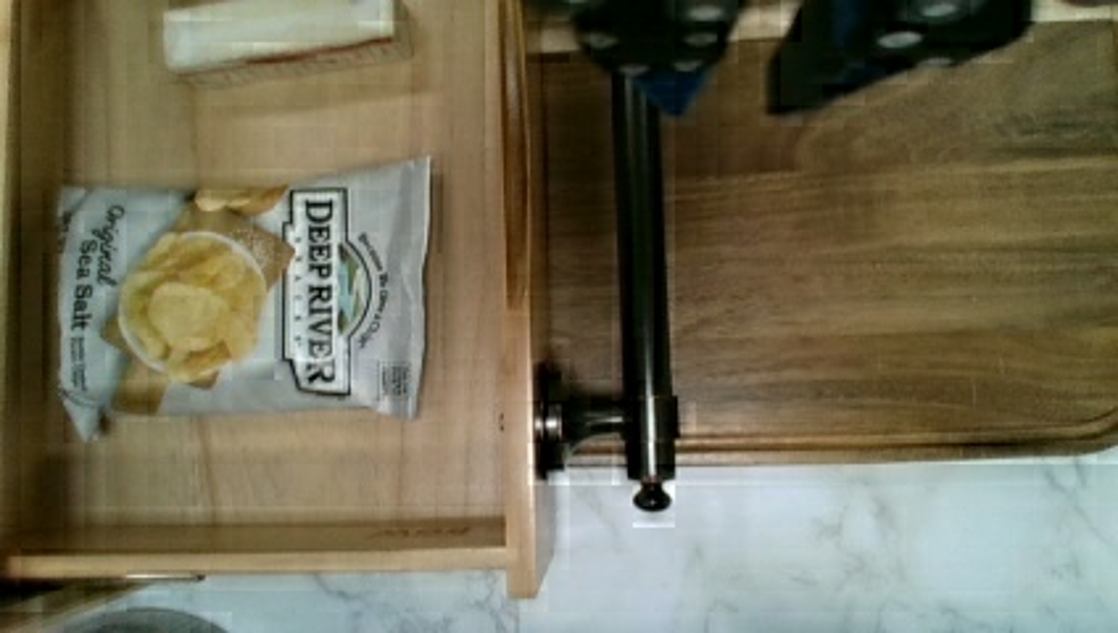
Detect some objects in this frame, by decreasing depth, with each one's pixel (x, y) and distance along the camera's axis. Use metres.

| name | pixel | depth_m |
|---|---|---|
| wooden drawer | [90, 98] | 0.432 |
| wooden cutting board | [916, 265] | 0.412 |
| chip bag | [309, 294] | 0.384 |

